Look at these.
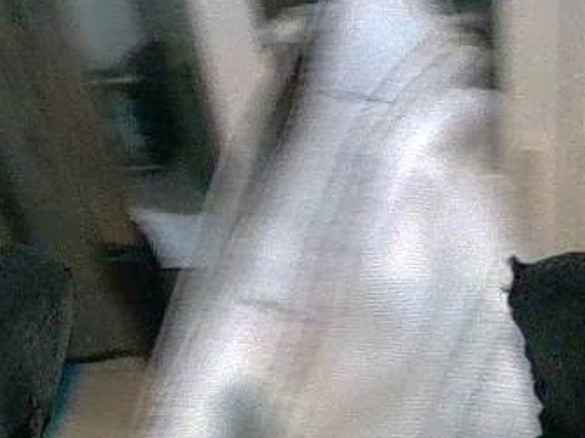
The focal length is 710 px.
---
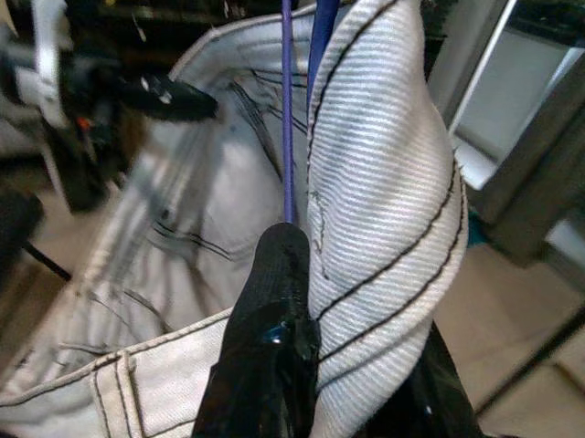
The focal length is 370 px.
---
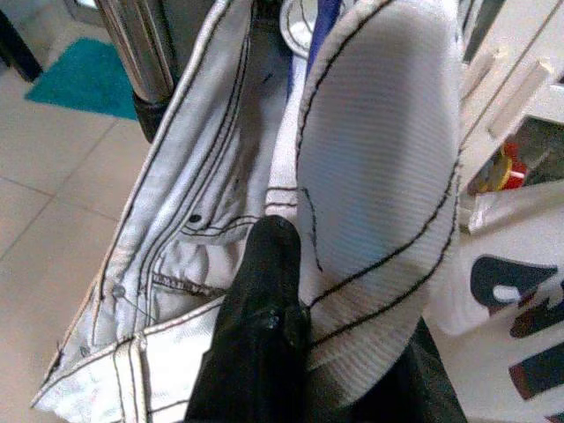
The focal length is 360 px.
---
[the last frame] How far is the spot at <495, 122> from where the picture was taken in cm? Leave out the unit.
57.7
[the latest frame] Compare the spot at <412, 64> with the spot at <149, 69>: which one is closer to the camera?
spot at <412, 64>
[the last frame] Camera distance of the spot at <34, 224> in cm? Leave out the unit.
91.5
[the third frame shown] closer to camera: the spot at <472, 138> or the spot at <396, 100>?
spot at <396, 100>
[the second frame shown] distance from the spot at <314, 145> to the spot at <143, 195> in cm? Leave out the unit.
23.7
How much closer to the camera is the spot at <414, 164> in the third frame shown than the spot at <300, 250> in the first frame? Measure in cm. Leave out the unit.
9.9
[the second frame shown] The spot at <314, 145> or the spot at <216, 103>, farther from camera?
spot at <216, 103>
